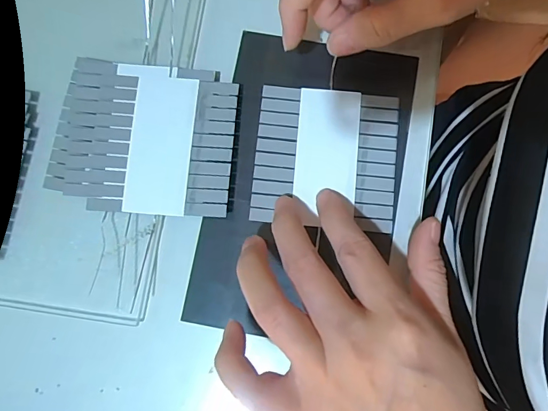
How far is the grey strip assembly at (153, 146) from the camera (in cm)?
23.6
